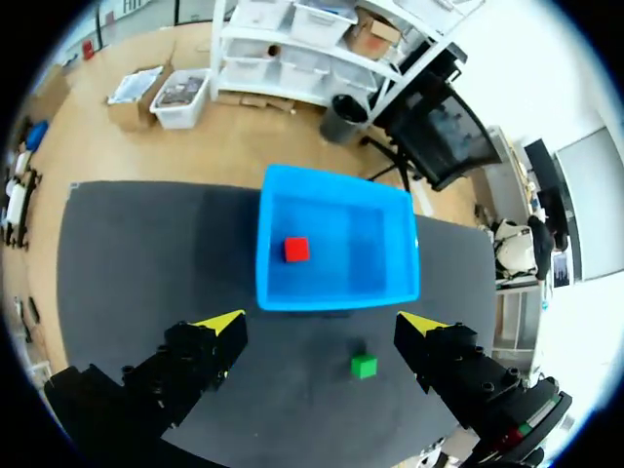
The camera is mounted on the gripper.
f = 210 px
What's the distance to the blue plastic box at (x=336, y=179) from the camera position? Somewhere near 263 millimetres.
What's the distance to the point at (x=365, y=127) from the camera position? Somewhere near 1362 millimetres.
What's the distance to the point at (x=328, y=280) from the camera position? Somewhere near 304 millimetres.
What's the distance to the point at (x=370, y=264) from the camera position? Somewhere near 335 millimetres.
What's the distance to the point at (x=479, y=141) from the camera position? Somewhere near 642 millimetres.
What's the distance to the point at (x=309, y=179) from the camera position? Somewhere near 260 millimetres.
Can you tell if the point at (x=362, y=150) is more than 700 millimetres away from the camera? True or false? True
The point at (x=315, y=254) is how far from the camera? It's about 304 millimetres away.
